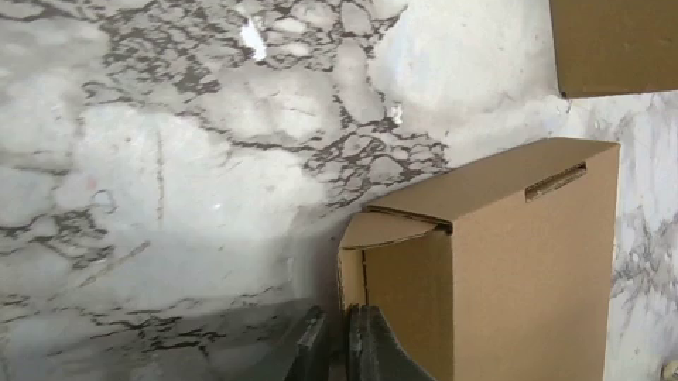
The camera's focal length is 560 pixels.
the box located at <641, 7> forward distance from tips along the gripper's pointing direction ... 4.9 in
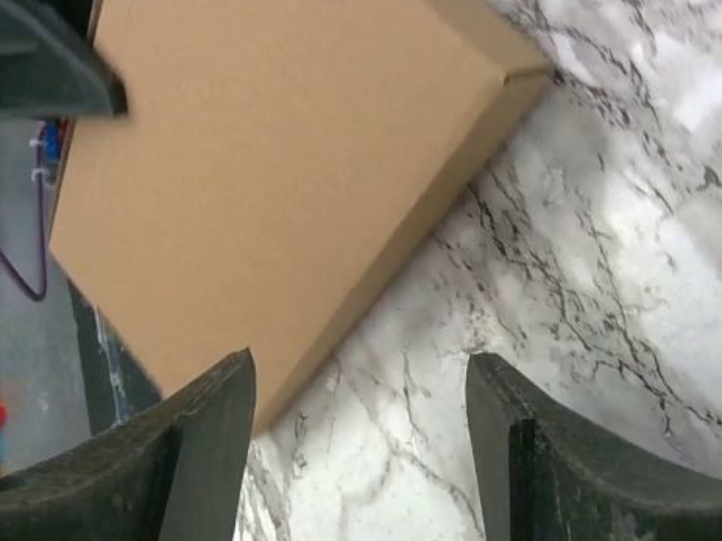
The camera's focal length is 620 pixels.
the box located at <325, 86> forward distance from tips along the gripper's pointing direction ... 2.8 in
